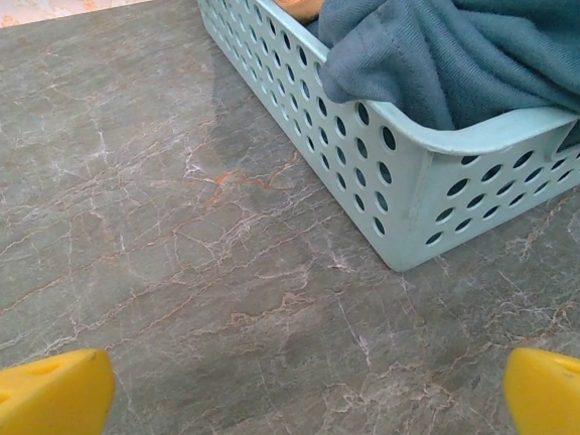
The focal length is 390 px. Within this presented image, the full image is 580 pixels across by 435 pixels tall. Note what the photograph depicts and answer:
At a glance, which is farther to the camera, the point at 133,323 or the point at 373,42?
the point at 133,323

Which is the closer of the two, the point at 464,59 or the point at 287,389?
the point at 464,59

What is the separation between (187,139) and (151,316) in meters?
0.116

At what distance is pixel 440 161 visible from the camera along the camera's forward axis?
4.39 inches

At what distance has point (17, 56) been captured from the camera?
32.3cm

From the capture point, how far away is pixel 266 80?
220mm

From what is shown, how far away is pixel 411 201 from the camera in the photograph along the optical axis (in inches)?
5.12

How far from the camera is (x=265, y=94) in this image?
0.236 m

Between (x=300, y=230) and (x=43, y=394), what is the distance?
0.132 meters

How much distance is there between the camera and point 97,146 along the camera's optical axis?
0.802 ft

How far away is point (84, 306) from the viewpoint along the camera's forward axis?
176 mm

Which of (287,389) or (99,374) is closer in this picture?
(99,374)

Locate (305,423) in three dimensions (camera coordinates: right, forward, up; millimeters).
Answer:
(6, 139, -73)

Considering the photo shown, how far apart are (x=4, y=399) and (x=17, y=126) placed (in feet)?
0.815

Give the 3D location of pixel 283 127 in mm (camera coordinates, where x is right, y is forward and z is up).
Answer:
(-4, 232, 53)

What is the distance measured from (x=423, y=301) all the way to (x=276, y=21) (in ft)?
0.426

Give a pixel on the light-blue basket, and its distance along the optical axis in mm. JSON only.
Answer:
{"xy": [404, 173], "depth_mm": 124}

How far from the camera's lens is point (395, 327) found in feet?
0.518
